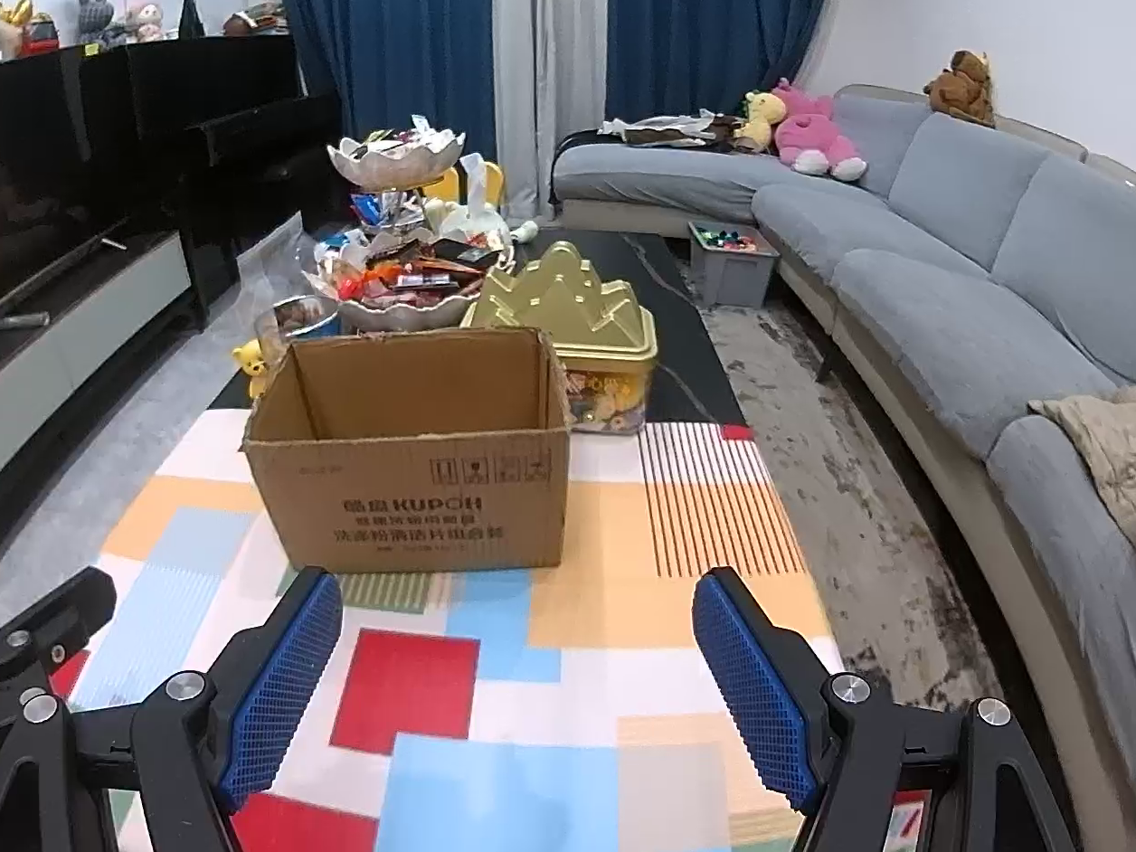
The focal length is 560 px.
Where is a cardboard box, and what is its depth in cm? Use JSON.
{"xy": [391, 450], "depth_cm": 36.6}
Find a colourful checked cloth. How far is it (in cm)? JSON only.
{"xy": [516, 773], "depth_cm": 31.3}
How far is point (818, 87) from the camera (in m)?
2.248
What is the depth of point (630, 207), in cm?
193.4
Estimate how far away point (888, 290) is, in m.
0.983
